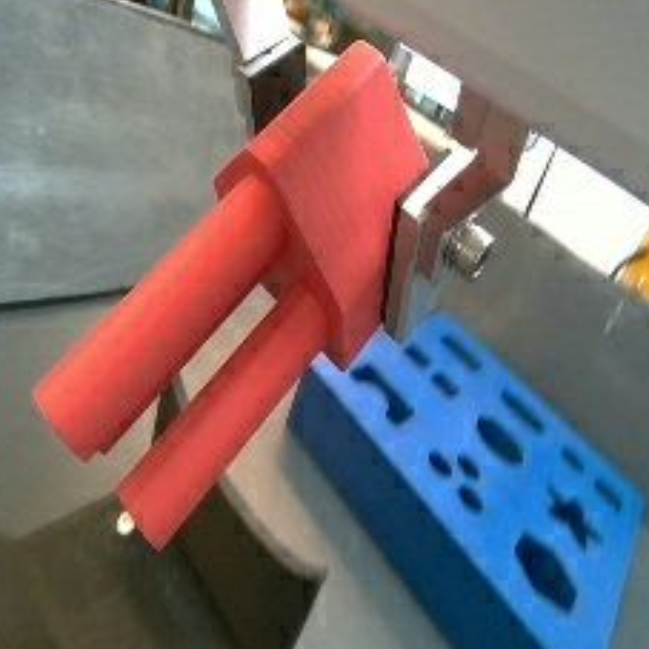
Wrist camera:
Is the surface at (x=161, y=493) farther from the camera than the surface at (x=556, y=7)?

Yep

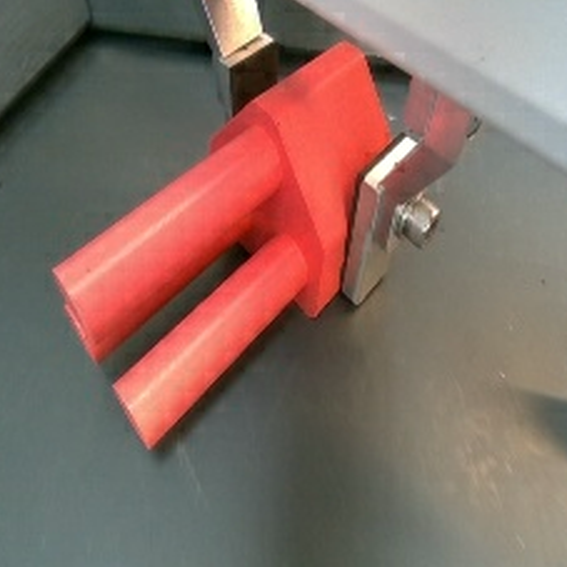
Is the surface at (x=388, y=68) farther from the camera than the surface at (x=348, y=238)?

Yep

